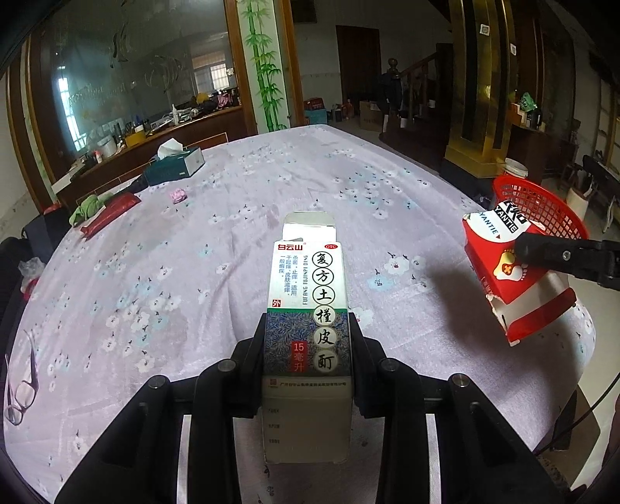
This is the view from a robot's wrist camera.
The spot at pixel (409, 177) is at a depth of 35.1 cm.
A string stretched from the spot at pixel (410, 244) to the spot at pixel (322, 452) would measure 22.1 cm.
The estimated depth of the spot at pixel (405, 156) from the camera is 241.4 cm.
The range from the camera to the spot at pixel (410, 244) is 24.1 cm.
